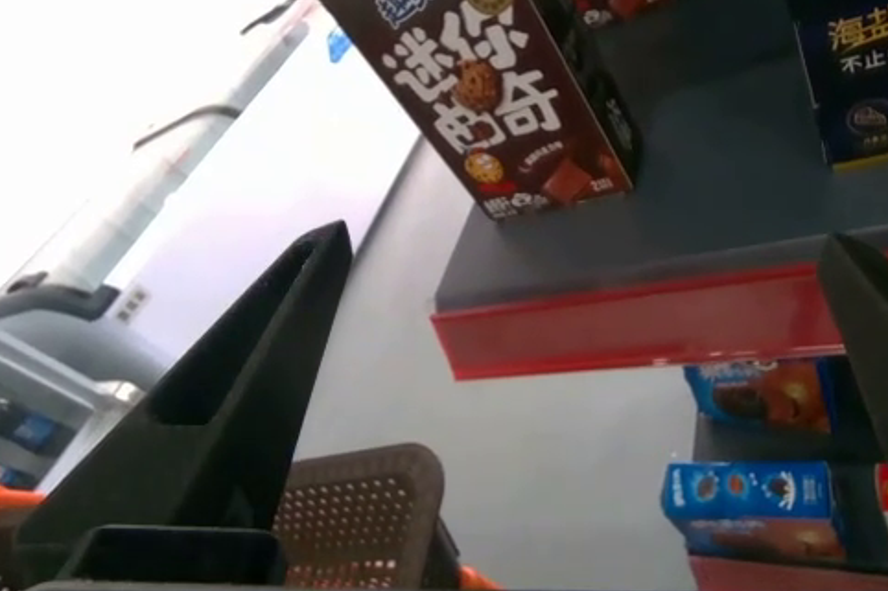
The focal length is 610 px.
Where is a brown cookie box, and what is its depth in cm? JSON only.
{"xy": [452, 11], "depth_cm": 24.7}
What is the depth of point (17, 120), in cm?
181.4
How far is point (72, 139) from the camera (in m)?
1.917
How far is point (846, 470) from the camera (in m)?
0.519
